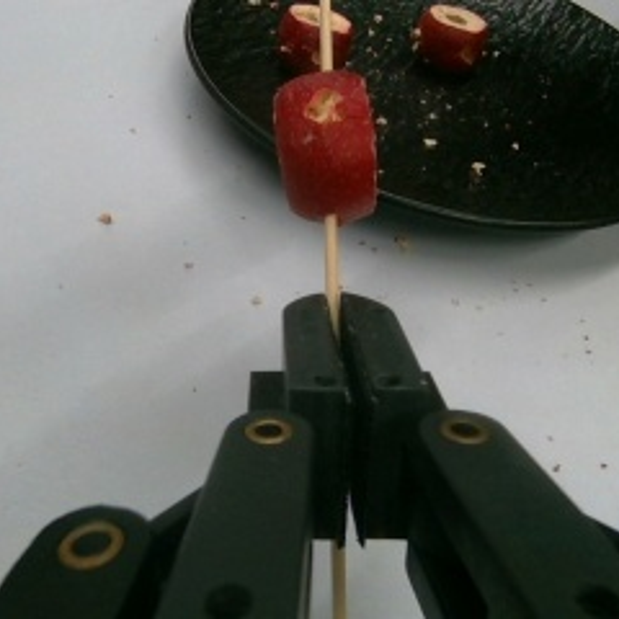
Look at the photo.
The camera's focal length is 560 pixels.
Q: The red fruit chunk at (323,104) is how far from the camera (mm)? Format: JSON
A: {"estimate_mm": 86}
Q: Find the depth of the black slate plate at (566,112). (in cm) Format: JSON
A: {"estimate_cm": 23.6}
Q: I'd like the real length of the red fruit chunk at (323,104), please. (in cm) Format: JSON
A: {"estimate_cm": 2.2}
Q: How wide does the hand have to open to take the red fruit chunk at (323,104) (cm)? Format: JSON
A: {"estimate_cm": 1.5}
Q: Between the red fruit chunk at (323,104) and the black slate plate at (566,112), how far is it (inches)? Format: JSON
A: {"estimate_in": 7.7}
